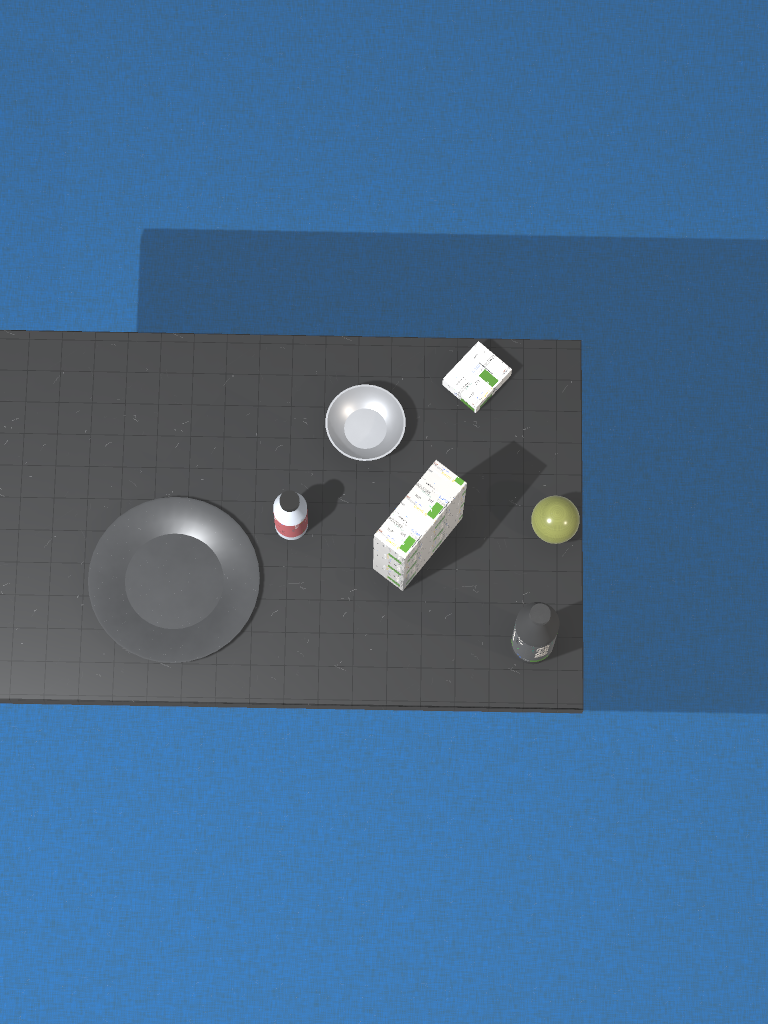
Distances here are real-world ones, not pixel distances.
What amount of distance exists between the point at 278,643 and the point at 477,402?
1.588 feet

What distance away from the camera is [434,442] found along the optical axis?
417.7 cm

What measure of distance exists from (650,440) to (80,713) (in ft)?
3.938

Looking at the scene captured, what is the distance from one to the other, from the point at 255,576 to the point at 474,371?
46.7cm

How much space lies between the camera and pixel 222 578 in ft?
13.480

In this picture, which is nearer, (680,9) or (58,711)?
(58,711)

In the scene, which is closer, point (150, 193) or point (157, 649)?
point (157, 649)

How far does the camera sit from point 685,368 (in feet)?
17.083

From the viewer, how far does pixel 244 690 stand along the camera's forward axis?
406.5 centimetres

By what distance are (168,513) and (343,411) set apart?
314 millimetres

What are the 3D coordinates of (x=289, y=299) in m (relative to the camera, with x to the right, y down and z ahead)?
(-0.184, -0.413, 5.238)

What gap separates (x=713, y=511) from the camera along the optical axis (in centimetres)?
512.7

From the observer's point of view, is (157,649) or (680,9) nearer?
(157,649)

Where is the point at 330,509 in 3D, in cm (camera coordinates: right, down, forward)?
(-8.2, -0.4, 414.5)

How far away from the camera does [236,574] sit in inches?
161.58

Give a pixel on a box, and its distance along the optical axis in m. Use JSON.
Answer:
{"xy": [419, 525], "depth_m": 3.942}

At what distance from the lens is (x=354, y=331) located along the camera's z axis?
522.1 cm

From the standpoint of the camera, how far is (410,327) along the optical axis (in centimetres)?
522.5
